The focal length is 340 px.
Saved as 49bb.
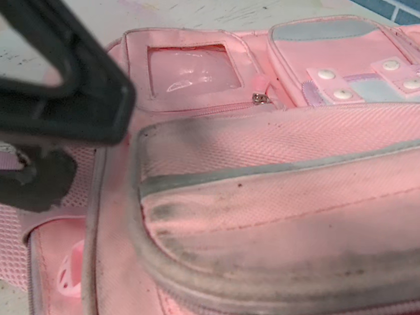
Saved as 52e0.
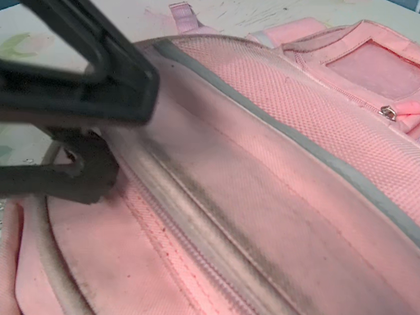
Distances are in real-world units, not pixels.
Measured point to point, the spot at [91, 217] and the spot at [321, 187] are 8.3 centimeters apart.
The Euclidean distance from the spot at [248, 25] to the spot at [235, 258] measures 42.5 centimeters.
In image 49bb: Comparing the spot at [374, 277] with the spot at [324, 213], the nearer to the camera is the spot at [374, 277].
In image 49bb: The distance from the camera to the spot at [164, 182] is 13.6 centimeters.
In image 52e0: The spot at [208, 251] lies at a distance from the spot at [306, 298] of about 3.0 centimeters.
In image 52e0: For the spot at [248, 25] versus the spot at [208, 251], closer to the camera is the spot at [208, 251].
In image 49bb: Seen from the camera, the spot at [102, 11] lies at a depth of 47.6 centimeters.
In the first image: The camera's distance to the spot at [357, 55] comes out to 28.6 centimeters.
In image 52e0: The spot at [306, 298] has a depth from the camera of 8.3 centimeters.
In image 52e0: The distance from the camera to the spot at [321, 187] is 11.7 centimeters.
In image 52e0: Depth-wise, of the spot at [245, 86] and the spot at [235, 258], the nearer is the spot at [235, 258].
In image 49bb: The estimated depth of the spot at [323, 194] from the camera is 12.0 centimeters.
